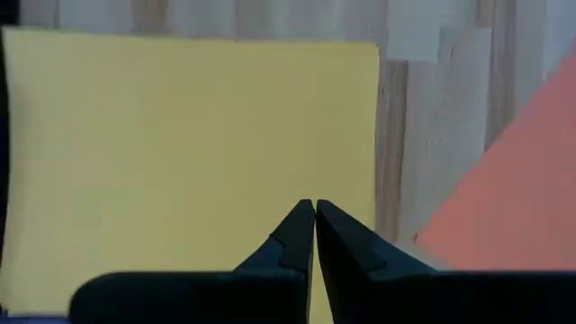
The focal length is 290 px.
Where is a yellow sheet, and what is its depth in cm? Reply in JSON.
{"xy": [181, 135], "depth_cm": 25.8}
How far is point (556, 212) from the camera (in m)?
0.252
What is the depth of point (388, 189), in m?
0.256
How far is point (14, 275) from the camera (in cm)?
25.7
